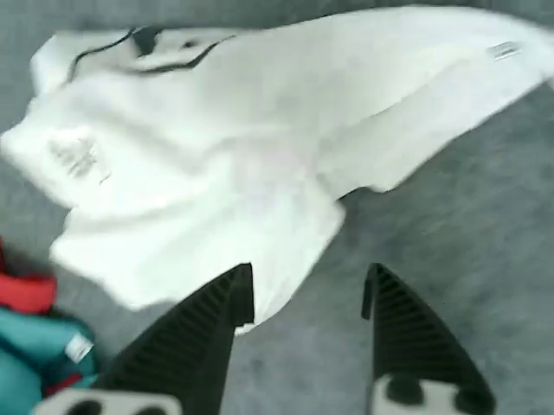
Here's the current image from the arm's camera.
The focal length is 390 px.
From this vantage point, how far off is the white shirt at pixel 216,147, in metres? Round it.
0.25 meters
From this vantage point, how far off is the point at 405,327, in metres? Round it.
0.10 meters
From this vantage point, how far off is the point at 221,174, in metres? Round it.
0.25 meters
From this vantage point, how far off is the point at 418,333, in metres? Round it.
0.09 meters
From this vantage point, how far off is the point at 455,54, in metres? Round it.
0.23 meters
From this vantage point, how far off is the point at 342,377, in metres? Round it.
0.26 meters
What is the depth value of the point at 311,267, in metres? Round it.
0.25 meters
